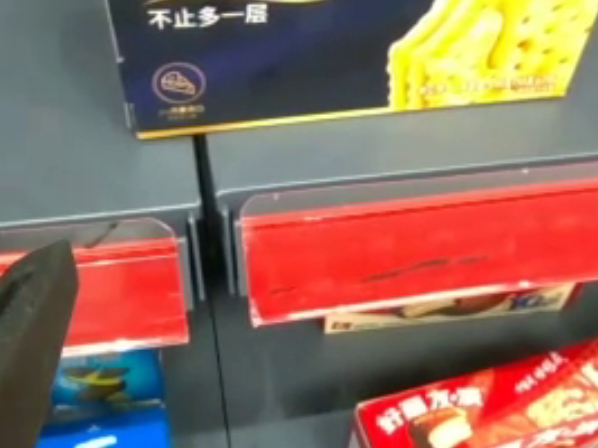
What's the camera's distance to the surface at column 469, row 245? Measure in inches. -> 9.6
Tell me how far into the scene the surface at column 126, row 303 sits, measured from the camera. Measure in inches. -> 9.2
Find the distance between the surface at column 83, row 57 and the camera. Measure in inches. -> 10.6
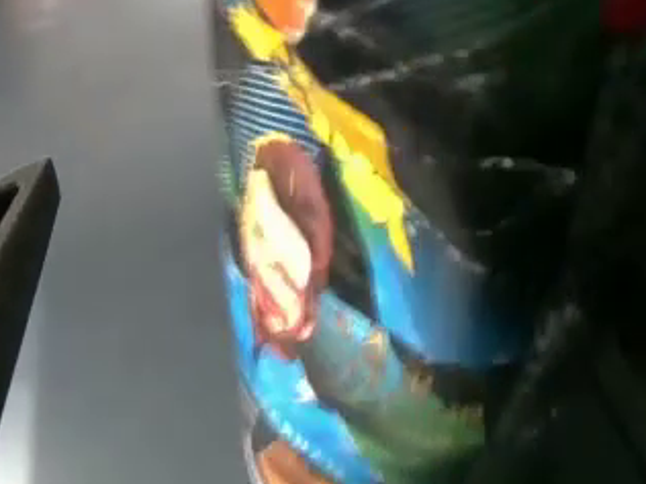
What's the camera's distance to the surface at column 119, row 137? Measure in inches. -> 10.8
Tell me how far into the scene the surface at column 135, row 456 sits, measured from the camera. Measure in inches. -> 7.7
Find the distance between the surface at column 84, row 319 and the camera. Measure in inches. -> 8.8
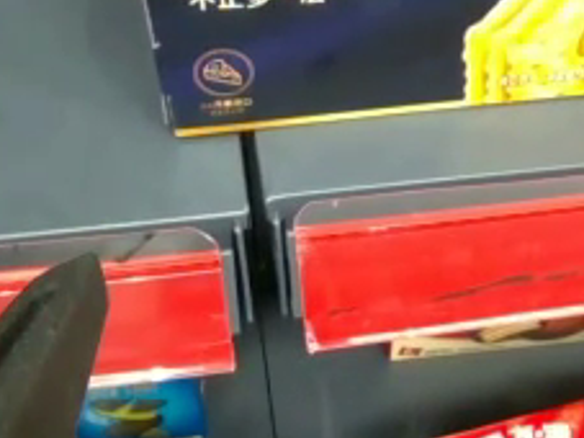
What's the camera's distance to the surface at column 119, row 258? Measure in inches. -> 9.1
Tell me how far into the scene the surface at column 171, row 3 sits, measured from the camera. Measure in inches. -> 8.5
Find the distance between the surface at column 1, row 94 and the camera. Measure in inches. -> 10.4
